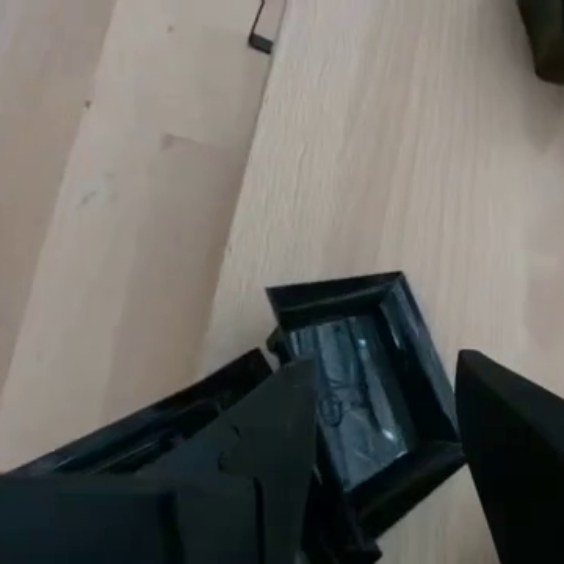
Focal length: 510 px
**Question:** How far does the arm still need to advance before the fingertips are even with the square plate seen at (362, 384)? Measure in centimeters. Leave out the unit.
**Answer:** 2.8

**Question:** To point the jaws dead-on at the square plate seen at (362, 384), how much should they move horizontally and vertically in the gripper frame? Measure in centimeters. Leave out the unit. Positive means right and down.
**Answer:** [-0.2, 2.0]

